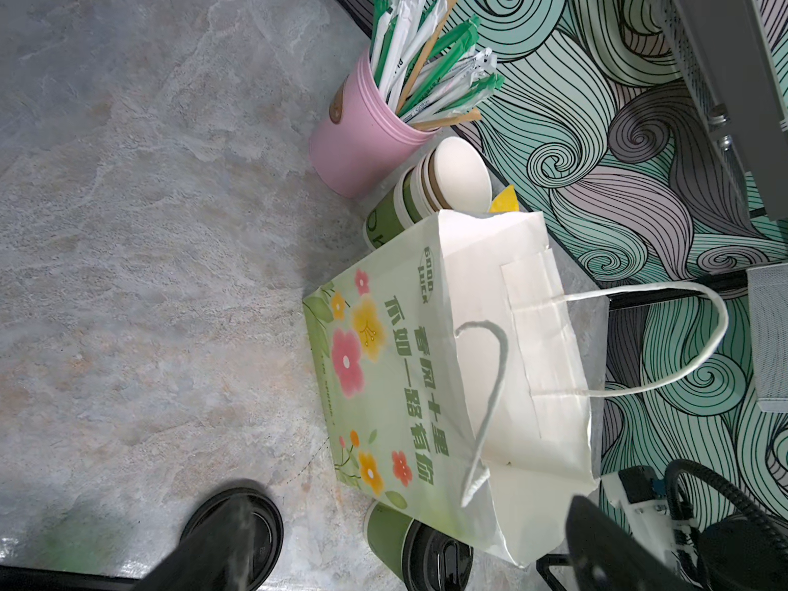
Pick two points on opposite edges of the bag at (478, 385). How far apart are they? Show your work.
Real size ≈ 23.0 cm
Endpoints: (413, 517), (548, 247)
Apparent size = √((548 − 413)² + (517 − 247)²) = 302 px
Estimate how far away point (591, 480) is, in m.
0.267
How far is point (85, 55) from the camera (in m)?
0.328
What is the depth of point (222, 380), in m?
0.355
